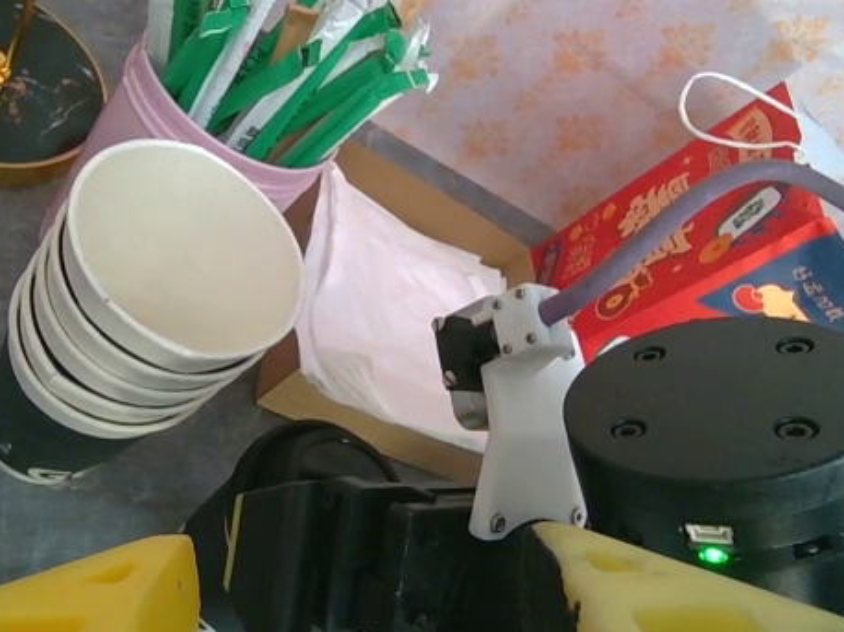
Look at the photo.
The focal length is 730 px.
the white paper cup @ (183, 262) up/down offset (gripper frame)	down: 49 mm
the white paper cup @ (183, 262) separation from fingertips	232 mm
